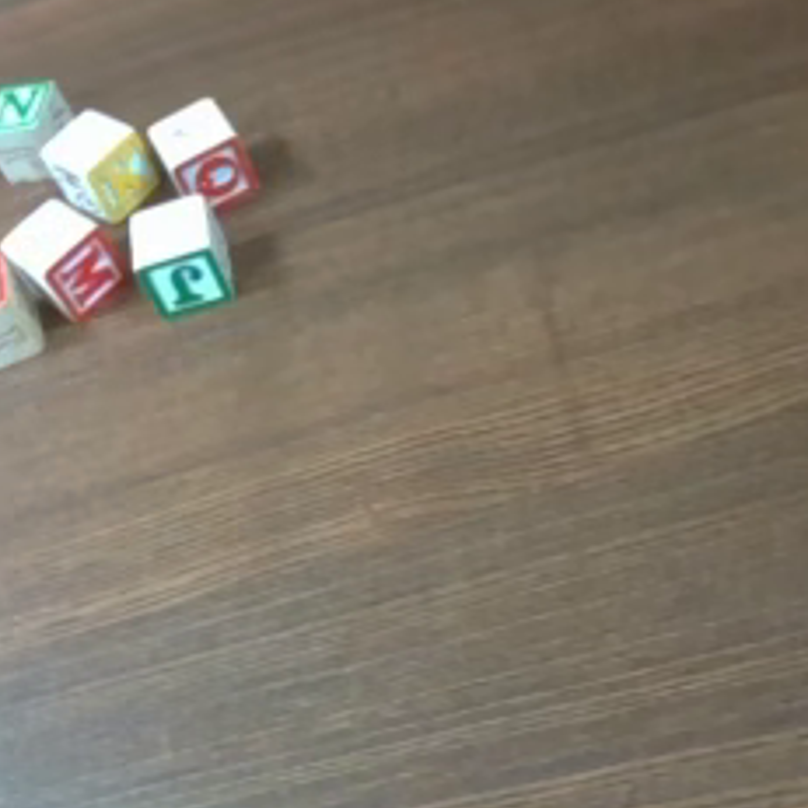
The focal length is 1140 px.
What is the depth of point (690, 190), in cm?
42.2
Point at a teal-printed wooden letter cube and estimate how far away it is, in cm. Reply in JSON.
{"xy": [176, 239], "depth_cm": 42.5}
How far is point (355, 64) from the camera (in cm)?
50.3
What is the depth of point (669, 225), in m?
0.415
